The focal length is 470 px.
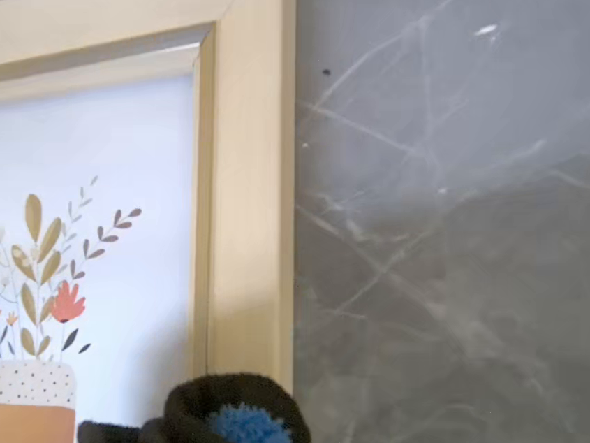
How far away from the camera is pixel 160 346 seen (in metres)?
0.122

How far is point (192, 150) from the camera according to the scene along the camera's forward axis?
5.08 inches

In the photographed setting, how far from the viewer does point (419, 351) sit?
12.4cm

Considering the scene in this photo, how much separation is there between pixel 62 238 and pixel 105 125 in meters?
0.034

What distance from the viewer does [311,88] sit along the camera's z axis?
5.54 inches

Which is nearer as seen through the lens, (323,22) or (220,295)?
(220,295)

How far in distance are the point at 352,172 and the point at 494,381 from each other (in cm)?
5.8

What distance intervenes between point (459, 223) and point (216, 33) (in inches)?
2.99

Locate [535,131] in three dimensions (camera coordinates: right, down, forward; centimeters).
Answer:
(5.4, -1.8, 13.3)

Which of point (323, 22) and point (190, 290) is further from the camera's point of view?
point (323, 22)

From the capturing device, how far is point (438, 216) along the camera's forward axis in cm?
13.1

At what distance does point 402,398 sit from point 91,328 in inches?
3.33

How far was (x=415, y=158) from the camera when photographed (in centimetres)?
13.4

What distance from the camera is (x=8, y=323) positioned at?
124mm

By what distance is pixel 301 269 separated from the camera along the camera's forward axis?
0.429 ft

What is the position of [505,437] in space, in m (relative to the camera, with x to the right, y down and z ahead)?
(0.047, 0.048, 0.119)

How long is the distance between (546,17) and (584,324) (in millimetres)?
69

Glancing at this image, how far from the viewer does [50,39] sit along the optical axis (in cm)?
13.1

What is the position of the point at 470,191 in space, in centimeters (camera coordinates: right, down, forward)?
(4.1, -0.6, 13.2)
